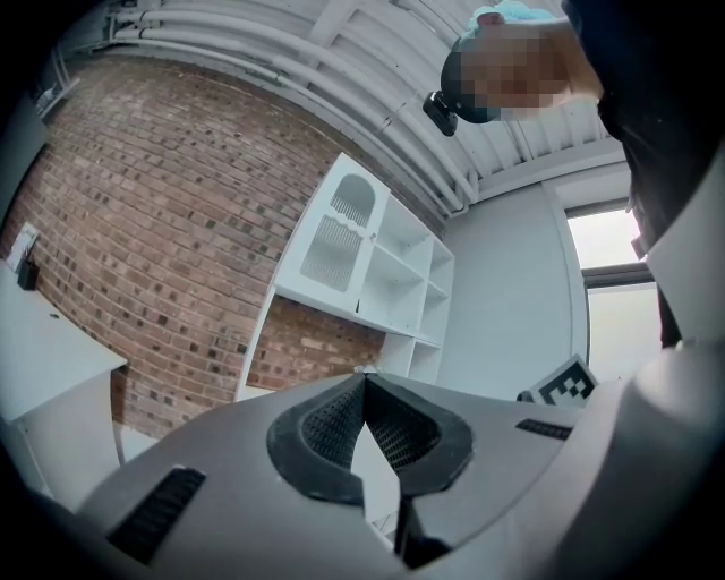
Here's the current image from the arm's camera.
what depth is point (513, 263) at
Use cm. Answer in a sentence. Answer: Point (513, 263) sits about 106.4 cm away.
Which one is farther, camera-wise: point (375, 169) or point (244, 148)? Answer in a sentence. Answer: Point (375, 169) is further.
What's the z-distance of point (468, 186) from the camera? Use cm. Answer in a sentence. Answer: It's 115.0 cm away.
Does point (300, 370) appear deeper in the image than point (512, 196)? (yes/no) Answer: No.
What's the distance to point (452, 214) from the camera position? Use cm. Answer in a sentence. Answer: It's 149.8 cm away.
